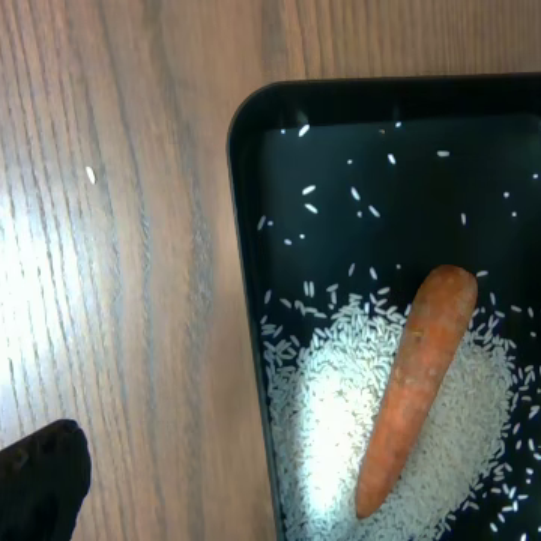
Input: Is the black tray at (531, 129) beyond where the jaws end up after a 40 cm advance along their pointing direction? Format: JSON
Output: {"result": false}
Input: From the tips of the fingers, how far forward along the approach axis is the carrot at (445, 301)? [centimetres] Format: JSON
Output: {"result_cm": 12.3}
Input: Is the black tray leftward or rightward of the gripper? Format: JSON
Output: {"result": "right"}
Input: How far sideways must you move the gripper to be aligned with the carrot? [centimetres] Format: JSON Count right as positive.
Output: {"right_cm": 6.1}
